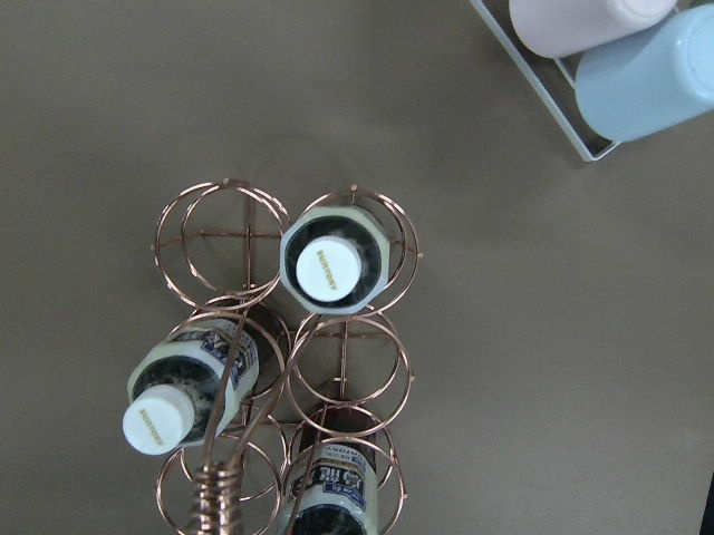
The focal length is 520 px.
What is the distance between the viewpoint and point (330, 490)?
13.76 inches

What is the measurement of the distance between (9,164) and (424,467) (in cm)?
45.7

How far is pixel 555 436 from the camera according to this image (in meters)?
0.50

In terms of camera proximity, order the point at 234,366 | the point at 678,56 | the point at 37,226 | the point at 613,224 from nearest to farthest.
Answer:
1. the point at 678,56
2. the point at 234,366
3. the point at 37,226
4. the point at 613,224

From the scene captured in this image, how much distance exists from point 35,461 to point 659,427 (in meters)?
0.59

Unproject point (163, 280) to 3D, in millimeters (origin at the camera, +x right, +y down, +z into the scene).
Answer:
(-171, 9, 458)

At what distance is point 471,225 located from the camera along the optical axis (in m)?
0.47

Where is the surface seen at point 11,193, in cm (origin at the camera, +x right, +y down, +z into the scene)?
(-29.5, -6.6, 44.1)

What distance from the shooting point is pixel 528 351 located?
487 mm

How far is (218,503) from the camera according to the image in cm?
29.6

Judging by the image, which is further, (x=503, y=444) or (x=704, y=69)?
(x=503, y=444)

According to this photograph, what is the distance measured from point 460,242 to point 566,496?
27.2 centimetres

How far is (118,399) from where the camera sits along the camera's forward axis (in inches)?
18.36

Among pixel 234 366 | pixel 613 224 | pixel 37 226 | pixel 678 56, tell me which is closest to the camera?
pixel 678 56

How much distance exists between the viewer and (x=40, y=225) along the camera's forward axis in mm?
446

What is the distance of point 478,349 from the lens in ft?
1.58

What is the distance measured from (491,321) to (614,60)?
0.784 feet

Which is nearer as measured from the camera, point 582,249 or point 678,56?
point 678,56

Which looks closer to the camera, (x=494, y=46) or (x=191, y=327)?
(x=191, y=327)

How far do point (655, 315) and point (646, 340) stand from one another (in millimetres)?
25

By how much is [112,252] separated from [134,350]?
3.51 inches

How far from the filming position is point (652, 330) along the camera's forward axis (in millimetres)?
492

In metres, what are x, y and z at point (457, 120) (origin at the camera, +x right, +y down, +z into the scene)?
(0.089, -0.132, 0.459)
